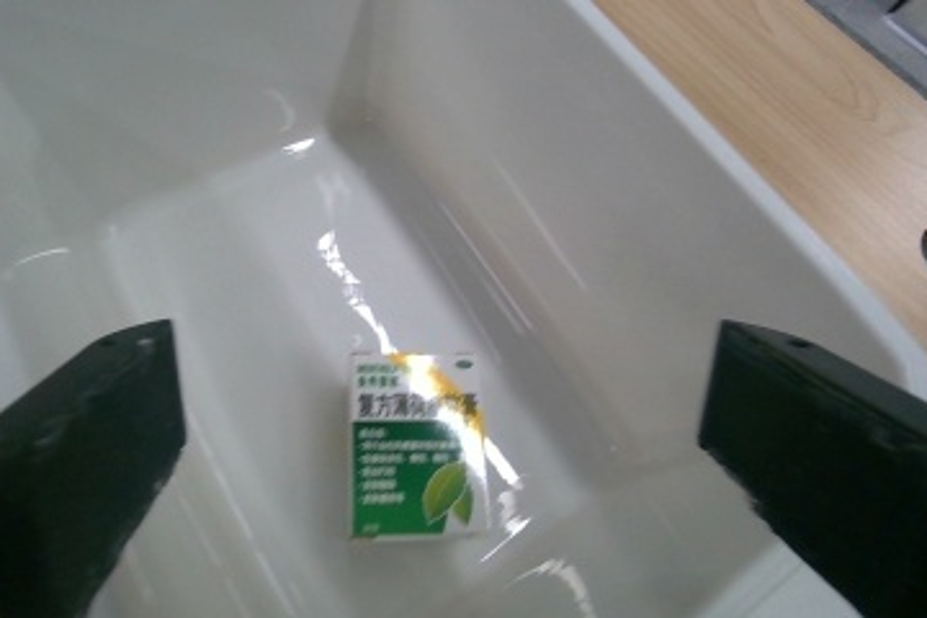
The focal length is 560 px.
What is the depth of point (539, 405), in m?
0.248
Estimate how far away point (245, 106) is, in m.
0.255
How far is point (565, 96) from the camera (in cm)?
20.7
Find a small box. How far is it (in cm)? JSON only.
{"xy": [421, 493], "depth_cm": 20.0}
